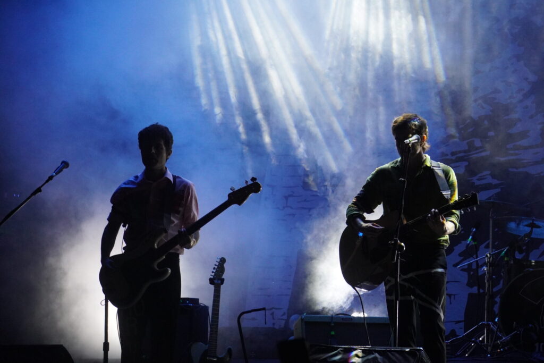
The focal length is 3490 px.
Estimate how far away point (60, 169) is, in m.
20.574
